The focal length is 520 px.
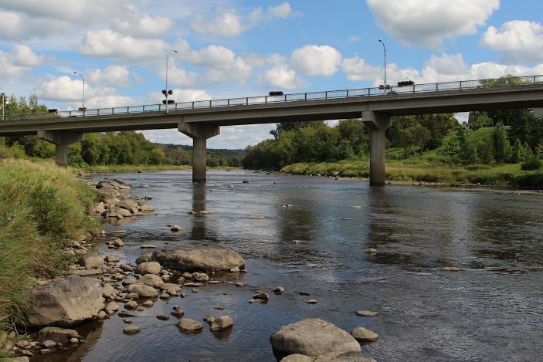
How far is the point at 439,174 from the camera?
75.5m

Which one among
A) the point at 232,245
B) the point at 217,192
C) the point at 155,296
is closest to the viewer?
the point at 155,296

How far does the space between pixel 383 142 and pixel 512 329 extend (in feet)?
200

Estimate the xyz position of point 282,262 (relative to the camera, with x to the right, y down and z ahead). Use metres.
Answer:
(0.39, 2.79, 18.09)

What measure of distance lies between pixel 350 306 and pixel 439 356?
3220 mm

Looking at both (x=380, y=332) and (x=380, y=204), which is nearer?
(x=380, y=332)

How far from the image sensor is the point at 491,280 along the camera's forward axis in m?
15.1

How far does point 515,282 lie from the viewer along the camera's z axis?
14.9 m

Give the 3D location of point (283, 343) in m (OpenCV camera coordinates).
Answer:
(0.22, 2.90, 9.43)

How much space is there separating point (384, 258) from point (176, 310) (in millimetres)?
8718

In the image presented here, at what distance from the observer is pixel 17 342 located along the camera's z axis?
9.85m

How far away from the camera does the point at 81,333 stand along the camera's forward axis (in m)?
10.8

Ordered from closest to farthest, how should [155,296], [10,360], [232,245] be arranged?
[10,360]
[155,296]
[232,245]

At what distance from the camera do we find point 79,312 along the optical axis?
439 inches

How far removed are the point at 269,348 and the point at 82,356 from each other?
3.39 metres

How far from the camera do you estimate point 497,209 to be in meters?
35.5

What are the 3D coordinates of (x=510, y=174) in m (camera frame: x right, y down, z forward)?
(31.03, -0.79, 66.13)

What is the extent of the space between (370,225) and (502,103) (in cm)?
3970

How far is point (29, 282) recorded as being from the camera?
448 inches

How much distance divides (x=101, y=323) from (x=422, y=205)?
3148cm

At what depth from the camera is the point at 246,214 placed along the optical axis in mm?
33262

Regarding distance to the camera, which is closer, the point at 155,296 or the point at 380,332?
the point at 380,332

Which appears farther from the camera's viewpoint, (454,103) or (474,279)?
(454,103)
